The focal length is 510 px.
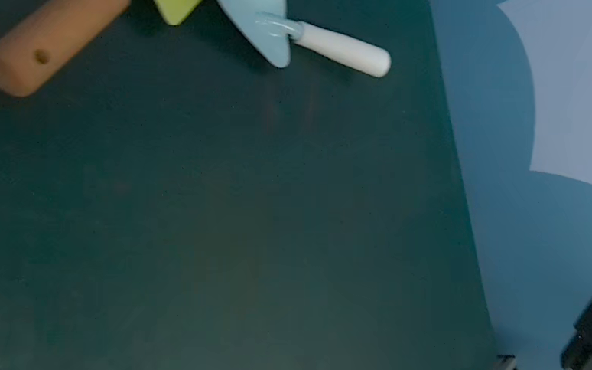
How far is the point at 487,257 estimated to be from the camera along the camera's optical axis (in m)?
0.681

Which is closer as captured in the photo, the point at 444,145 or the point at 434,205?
the point at 434,205

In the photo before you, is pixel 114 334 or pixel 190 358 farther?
pixel 190 358

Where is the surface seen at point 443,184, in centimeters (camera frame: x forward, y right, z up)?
(59.9, 18.0, -0.2)

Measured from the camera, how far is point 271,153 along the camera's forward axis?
0.398 metres

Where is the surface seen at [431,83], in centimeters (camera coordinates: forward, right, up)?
(61.8, 17.1, 11.4)

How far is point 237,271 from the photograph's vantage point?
0.358m

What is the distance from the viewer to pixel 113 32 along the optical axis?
324 mm

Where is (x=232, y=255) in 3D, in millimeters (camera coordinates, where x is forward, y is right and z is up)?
(356, -37, -45)

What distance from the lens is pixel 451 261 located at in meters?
0.585

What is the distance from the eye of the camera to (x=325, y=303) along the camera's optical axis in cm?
41.5

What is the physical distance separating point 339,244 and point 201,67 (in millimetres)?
171

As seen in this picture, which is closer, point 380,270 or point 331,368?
point 331,368

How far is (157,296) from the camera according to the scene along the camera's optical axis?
31.4cm

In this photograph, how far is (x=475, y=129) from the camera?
0.678 m

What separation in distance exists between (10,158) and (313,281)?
0.696 feet

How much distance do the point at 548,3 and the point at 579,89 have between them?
110 mm

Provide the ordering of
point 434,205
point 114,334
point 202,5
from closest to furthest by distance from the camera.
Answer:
1. point 114,334
2. point 202,5
3. point 434,205

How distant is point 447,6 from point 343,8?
25.9cm

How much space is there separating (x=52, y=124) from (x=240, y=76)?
134mm

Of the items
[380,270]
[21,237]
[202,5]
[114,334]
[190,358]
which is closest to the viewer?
[21,237]

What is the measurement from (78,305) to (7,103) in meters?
0.095

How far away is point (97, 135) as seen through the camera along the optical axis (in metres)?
0.306
